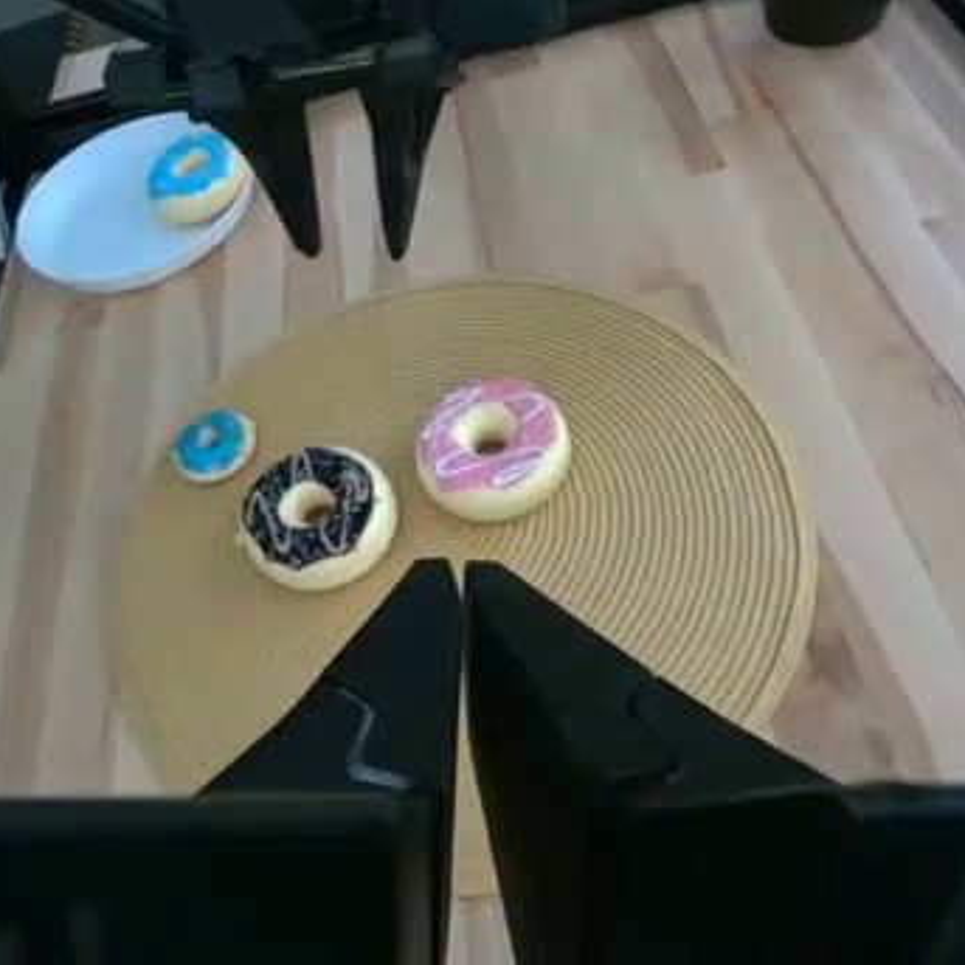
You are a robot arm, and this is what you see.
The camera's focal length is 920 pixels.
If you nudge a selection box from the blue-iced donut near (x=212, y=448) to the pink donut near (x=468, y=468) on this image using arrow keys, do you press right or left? Right
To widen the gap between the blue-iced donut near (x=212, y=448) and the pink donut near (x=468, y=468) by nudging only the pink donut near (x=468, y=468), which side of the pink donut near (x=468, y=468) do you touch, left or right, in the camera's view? Left
